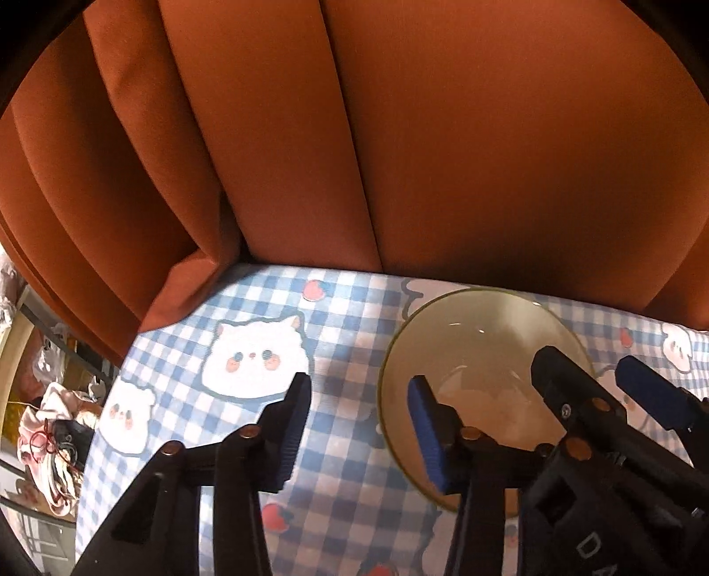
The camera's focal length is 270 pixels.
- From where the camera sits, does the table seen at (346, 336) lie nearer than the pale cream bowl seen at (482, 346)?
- nope
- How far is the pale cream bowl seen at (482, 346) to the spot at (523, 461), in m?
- Looks like 0.113 m.
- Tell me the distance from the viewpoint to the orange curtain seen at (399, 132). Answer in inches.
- Close to 5.7 in.
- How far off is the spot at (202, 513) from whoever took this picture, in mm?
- It's 138 mm away.
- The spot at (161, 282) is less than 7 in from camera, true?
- nope
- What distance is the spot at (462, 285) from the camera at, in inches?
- 9.8 in or so.
